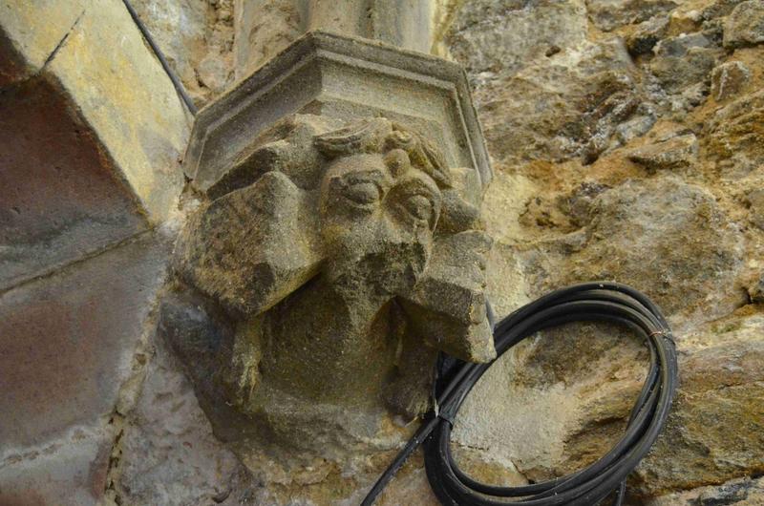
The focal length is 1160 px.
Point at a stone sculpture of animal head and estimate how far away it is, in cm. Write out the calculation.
Pixel: (335, 272)
Endpoints: (186, 364), (470, 186)
Apparent span = √((470 - 186)² + (364 - 186)²) = 335 px
Real span ≈ 31.8 cm
Distance = focal length · real span / apparent span = 1160 · 31.8 / 335 = 110.1 cm
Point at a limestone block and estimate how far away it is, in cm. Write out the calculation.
Pixel: (344, 97)
Endpoints: (198, 115), (467, 92)
Apparent span = √((467 - 198)² + (115 - 92)²) = 270 px
Real span ≈ 28.9 cm
Distance = focal length · real span / apparent span = 1160 · 28.9 / 270 = 124.2 cm
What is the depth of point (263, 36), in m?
1.47
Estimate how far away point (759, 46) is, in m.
1.42
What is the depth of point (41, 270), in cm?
123.0
